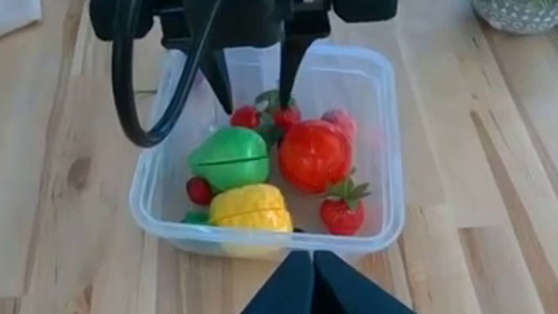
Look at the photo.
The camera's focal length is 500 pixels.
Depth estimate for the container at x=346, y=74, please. roughly 39 centimetres
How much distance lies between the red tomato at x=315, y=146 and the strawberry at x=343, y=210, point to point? roughly 5 centimetres
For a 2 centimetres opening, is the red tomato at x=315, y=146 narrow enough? nope
